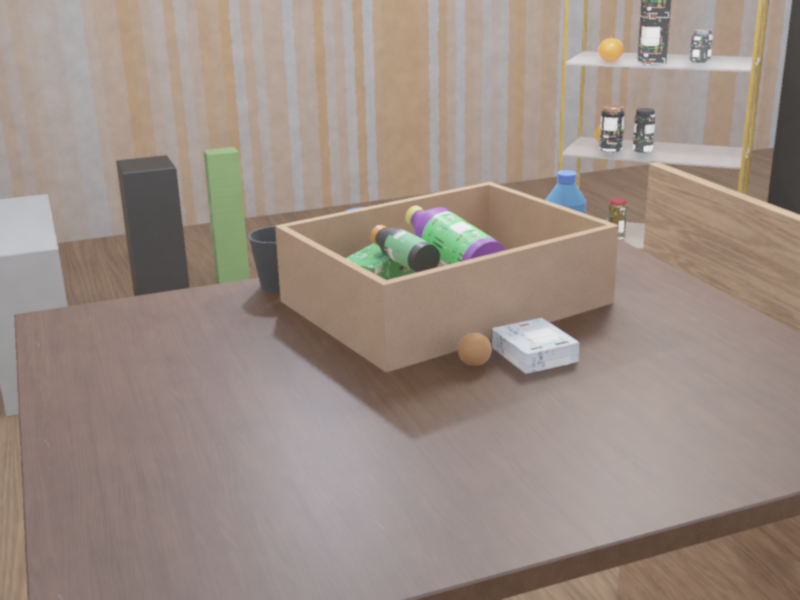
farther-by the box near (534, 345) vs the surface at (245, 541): 33cm.
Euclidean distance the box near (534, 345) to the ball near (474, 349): 8cm.
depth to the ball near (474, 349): 124cm.
